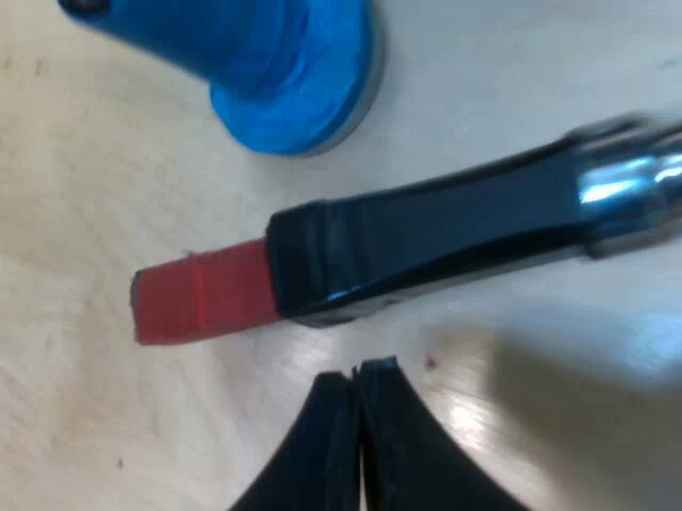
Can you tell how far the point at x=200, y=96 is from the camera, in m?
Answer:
0.200 m
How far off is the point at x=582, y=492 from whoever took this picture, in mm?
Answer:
140 mm
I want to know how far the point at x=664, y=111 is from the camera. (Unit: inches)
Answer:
5.2 in
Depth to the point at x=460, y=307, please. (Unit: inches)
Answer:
6.1 in
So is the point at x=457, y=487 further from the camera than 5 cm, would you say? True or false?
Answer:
true
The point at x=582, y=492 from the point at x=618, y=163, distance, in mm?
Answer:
71 mm
